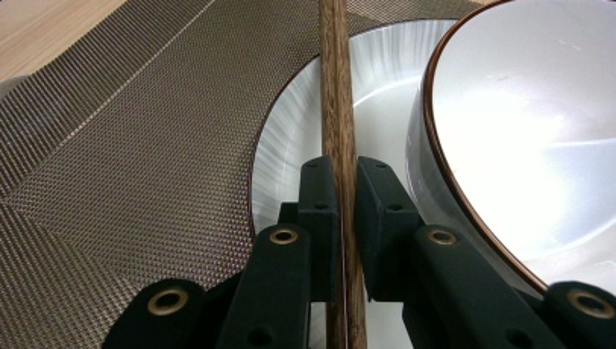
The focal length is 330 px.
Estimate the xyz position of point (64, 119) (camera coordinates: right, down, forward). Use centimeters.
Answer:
(-13.2, -3.0, 18.0)

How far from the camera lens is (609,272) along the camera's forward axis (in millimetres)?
117

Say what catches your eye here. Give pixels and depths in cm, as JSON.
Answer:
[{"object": "plate", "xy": [295, 129], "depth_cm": 15.0}, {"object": "brown wooden chopstick", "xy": [336, 84], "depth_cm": 11.8}, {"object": "bowl", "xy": [539, 129], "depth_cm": 13.0}]

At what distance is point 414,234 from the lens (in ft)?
0.24

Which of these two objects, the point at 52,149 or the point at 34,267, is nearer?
the point at 34,267

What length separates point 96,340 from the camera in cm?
13.0

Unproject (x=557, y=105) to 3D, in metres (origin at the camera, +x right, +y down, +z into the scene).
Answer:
(0.100, -0.028, 0.130)

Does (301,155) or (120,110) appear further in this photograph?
(120,110)

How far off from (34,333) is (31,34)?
0.606 ft

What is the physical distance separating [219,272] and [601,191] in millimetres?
146

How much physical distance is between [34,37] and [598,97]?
0.997ft

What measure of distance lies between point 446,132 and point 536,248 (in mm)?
53

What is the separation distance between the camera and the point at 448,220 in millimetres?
72

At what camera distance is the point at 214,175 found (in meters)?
0.16

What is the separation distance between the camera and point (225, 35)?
0.21 meters

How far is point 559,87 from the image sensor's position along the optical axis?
0.13 metres

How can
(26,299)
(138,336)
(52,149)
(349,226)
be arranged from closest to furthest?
(138,336) < (349,226) < (26,299) < (52,149)

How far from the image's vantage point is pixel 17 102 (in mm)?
186
